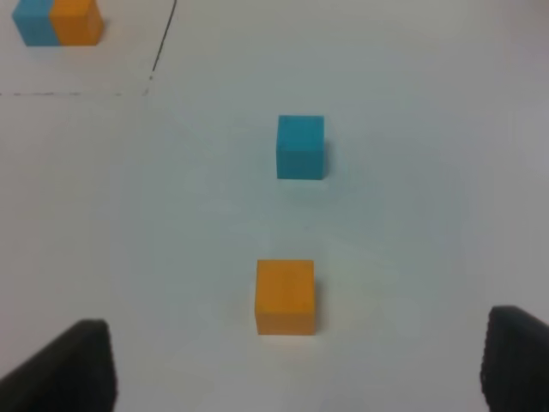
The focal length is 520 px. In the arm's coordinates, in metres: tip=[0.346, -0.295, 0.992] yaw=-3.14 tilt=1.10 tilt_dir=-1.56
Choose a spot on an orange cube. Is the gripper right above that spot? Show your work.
Orange cube: at (285, 287)
Spot straight below the gripper: below the image
Gap right in the image ≈ 0.007 m
Gap up in the image ≈ 0.116 m
Image right, in the arm's axes = (cos(yaw), sin(yaw)) = (cos(-3.14), sin(-3.14)) = (-1.000, -0.002)
Image up, in the arm's axes = (-sin(yaw), cos(yaw)) = (0.002, -1.000)
Move = gap right × image right + gap up × image up = 0.007 × (-1.000, -0.002) + 0.116 × (0.002, -1.000) = (-0.007, -0.116) m
Goal = tip + move = (0.346, -0.295) + (-0.007, -0.116) = (0.339, -0.411) m
Distance to move = √((-0.007)² + (-0.116)²) = 0.116 m
Lined up (within 0.02 m)? 0.116 ≥ 0.02, so no
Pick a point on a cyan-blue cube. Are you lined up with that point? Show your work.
Cyan-blue cube: at (300, 141)
Spot straight below the gripper: below the image
Gap right in the image ≈ 0.021 m
Gap up in the image ≈ 0.235 m
Image right, in the arm's axes = (cos(yaw), sin(yaw)) = (cos(-3.14), sin(-3.14)) = (-1.000, -0.002)
Image up, in the arm's axes = (-sin(yaw), cos(yaw)) = (0.002, -1.000)
Move = gap right × image right + gap up × image up = 0.021 × (-1.000, -0.002) + 0.235 × (0.002, -1.000) = (-0.021, -0.235) m
Goal = tip + move = (0.346, -0.295) + (-0.021, -0.235) = (0.325, -0.530) m
Distance to move = √((-0.021)² + (-0.235)²) = 0.236 m
Lined up (within 0.02 m)? 0.236 ≥ 0.02, so no
